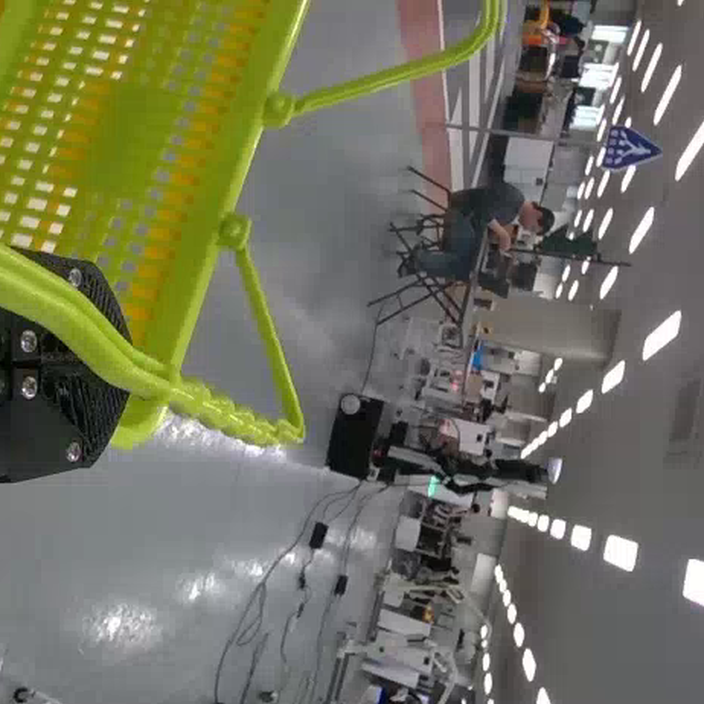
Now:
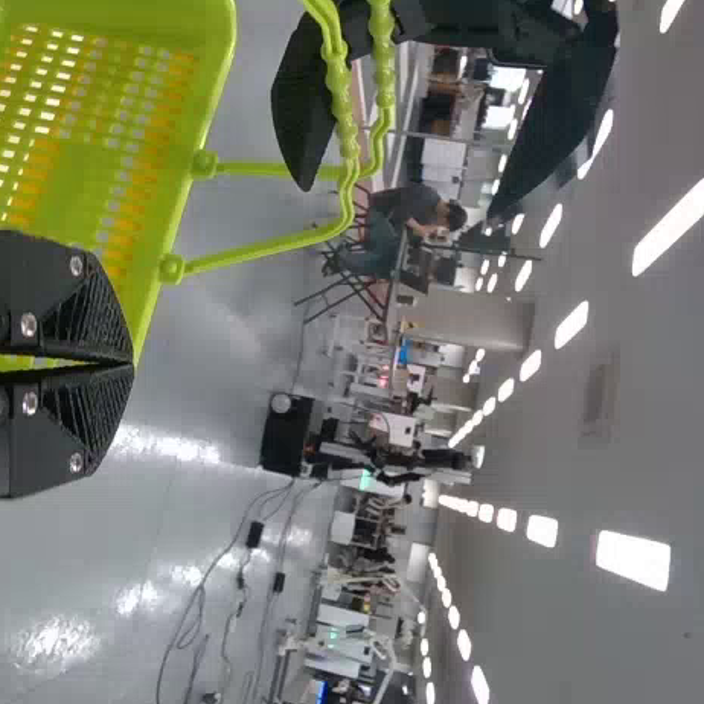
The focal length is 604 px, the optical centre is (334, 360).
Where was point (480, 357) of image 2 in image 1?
[558, 366]
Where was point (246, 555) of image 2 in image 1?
[308, 555]
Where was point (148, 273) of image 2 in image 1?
[205, 240]
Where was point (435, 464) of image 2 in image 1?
[509, 475]
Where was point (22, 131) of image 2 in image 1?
[72, 72]
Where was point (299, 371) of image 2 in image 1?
[370, 372]
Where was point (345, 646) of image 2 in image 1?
[404, 655]
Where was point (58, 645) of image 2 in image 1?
[120, 632]
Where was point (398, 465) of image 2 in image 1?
[470, 474]
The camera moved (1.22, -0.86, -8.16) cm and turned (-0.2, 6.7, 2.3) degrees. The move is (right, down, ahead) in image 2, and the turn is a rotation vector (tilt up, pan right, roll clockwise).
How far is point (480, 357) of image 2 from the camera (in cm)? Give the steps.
Same point in image 1: (558, 366)
Lens distortion: small
Without the rotation = (558, 366) rotated by (0.2, -6.7, -2.3) degrees = (481, 356)
Disparity in x = 481 - 480 = 1 px, too small to triangulate
Depth ≈ 856.0 cm
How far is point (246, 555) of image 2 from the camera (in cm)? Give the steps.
Same point in image 1: (308, 555)
Lens distortion: small
Without the rotation = (308, 555) rotated by (0.2, -6.7, -2.3) degrees = (245, 557)
Disparity in y = 557 - 555 = 2 px, too small to triangulate
Depth ≈ 458.9 cm
